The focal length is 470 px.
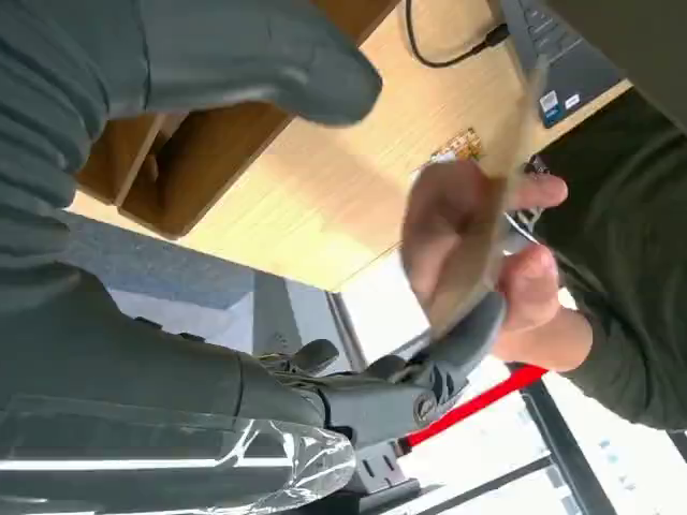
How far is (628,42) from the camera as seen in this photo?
17.7 cm

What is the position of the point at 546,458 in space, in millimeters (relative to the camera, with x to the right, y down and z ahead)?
(1180, 1170, 2571)

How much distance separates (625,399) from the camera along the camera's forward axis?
0.567m

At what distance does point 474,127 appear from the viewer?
0.480m

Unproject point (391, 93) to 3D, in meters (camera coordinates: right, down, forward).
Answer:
(0.042, -0.142, 0.401)

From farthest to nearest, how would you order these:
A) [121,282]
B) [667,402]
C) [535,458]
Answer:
1. [535,458]
2. [121,282]
3. [667,402]

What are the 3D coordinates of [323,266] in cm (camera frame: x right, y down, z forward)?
(-2.4, 1.2, 60.9)

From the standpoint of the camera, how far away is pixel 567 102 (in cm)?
47.7

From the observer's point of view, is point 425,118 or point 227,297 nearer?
point 425,118

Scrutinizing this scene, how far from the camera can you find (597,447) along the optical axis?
8.040ft

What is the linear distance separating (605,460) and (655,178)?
7.945ft

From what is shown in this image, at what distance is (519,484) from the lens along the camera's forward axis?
2.641m

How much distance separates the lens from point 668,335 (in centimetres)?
55.1

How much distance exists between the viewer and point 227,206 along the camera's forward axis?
1.476 feet

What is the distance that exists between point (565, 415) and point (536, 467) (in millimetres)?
343

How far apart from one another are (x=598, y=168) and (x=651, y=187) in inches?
3.11

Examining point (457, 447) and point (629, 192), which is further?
point (457, 447)

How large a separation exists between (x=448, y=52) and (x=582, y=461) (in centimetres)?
267.9

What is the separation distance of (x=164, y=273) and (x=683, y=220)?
5.360 ft

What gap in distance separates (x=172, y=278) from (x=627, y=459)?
245.6 cm

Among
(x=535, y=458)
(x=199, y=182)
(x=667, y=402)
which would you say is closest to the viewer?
(x=199, y=182)

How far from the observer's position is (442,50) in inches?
14.85
